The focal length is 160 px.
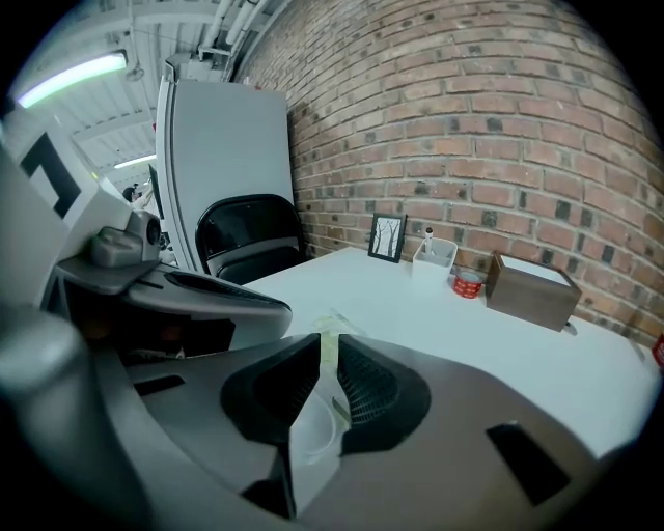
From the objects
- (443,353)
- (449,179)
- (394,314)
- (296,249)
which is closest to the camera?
(443,353)

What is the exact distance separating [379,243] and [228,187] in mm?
598

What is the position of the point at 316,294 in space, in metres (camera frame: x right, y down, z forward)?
(-0.030, 0.077, 0.355)

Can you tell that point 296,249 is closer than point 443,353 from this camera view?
No

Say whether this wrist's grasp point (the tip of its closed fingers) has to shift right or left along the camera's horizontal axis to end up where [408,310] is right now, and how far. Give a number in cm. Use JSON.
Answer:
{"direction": "right", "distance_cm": 15.9}

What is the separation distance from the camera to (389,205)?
47.2 cm

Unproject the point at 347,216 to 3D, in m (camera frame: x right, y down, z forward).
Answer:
(0.069, -0.180, 0.614)

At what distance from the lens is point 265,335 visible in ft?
0.32

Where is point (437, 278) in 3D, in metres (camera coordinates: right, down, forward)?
(0.246, 0.041, 0.316)

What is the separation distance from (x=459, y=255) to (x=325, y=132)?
66.8 cm

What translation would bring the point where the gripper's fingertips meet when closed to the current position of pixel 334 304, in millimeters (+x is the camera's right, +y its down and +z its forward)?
(17, 37, 209)

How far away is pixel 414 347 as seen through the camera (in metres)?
0.20

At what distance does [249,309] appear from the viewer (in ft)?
0.27

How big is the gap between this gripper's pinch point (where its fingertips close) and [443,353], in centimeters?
20.8

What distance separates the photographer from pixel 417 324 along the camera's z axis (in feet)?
0.80

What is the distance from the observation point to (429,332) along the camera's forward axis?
223 mm

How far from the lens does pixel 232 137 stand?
1.497 feet

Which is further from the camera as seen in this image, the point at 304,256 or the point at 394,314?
the point at 304,256

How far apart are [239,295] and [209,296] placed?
0.03 meters

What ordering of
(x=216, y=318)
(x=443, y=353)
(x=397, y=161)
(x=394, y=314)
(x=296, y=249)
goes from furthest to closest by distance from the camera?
(x=296, y=249) > (x=397, y=161) > (x=394, y=314) > (x=443, y=353) > (x=216, y=318)

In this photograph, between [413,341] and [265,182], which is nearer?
[413,341]

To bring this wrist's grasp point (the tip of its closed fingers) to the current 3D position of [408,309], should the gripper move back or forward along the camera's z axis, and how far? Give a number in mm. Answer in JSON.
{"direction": "forward", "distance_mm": 174}

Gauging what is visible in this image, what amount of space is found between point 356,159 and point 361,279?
422mm

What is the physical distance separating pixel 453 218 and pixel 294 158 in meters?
0.78

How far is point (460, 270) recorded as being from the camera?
1.206 feet

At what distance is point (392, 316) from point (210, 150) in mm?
767

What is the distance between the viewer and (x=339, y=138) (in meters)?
0.51
